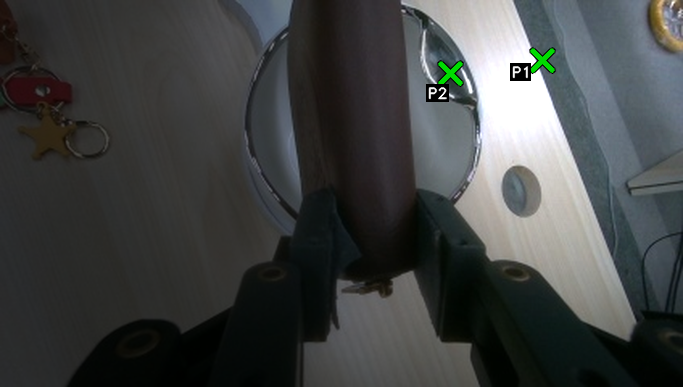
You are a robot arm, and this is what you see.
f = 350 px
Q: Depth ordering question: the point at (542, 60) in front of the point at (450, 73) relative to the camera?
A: nope
